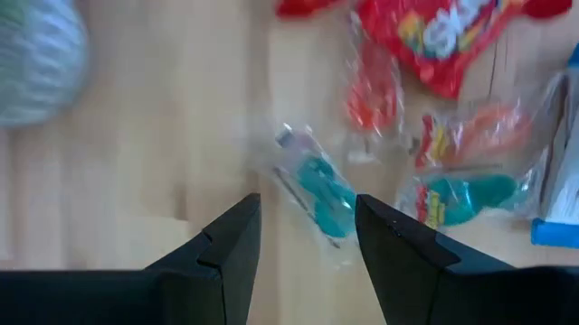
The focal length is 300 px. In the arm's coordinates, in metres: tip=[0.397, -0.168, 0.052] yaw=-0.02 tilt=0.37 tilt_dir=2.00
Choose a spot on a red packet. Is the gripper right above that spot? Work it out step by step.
Red packet: at (432, 32)
Going straight down, the gripper lands at: (322, 194)
Offset right in the image ≈ 0.049 m
Offset up in the image ≈ 0.076 m
Image right, in the arm's axes = (cos(yaw), sin(yaw)) = (cos(-0.02), sin(-0.02)) = (1.000, -0.020)
Image up, in the arm's axes = (-sin(yaw), cos(yaw)) = (0.020, 1.000)
Move = offset right · image right + offset up · image up = 0.049 · (1.000, -0.020) + 0.076 · (0.020, 1.000) = (0.051, 0.075) m
Target = tip + move = (0.397, -0.168) + (0.051, 0.075) = (0.448, -0.093) m
Distance to move = √(0.051² + 0.075²) = 0.091 m
Lined up (within 0.02 m)? 0.091 ≥ 0.02, so no
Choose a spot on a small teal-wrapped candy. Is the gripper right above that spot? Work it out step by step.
Small teal-wrapped candy: at (323, 200)
Going straight down, the gripper lands at: (322, 194)
Offset right in the image ≈ 0.000 m
Offset up in the image ≈ -0.003 m
Image right, in the arm's axes = (cos(yaw), sin(yaw)) = (cos(-0.02), sin(-0.02)) = (1.000, -0.020)
Image up, in the arm's axes = (-sin(yaw), cos(yaw)) = (0.020, 1.000)
Move = offset right · image right + offset up · image up = 0.000 · (1.000, -0.020) + (-0.003) · (0.020, 1.000) = (0.000, -0.003) m
Target = tip + move = (0.397, -0.168) + (0.000, -0.003) = (0.397, -0.171) m
Distance to move = √(0.000² + (-0.003)²) = 0.003 m
Lined up (within 0.02 m)? 0.003 < 0.02, so yes
